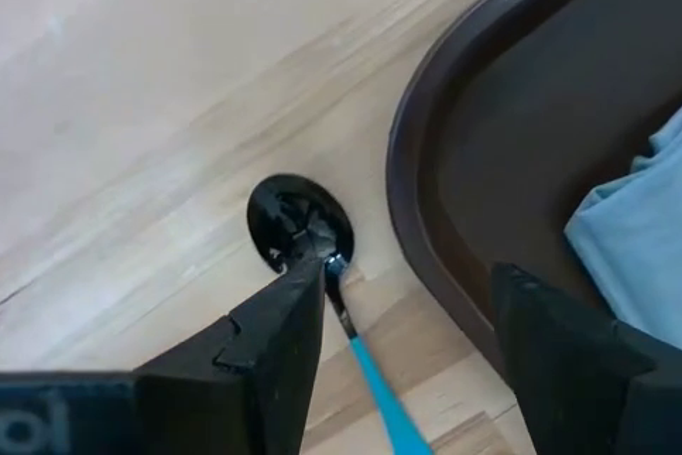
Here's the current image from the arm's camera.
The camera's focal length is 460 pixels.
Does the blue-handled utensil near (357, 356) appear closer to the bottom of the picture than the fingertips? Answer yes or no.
Yes.
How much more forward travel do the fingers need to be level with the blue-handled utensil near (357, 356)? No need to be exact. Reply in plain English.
Depth-wise, along the approach, the blue-handled utensil near (357, 356) lies in front of the fingers by 6 centimeters.
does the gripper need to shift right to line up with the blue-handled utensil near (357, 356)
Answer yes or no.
No.
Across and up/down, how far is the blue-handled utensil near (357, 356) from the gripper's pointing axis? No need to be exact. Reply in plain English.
In the gripper frame, pointing the fingers straight at the blue-handled utensil near (357, 356) calls for a shift of 2 centimeters left and 7 centimeters down.
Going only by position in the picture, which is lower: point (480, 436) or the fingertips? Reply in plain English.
In the picture, point (480, 436) appears lower than the fingertips.
